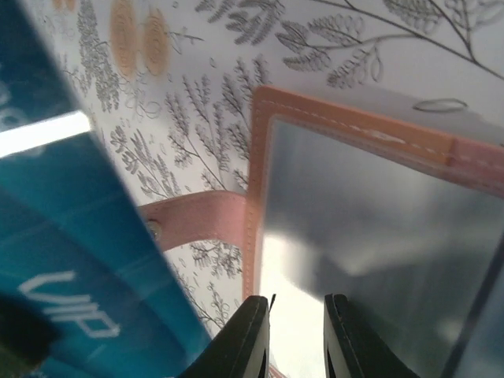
If you read the photo like a line of English text, does the blue VIP credit card seen at (60, 253) come before or after the middle?
Before.
Would the camera flash's light be stronger by the time it reached the leather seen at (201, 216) than at the blue VIP credit card seen at (60, 253)?
No.
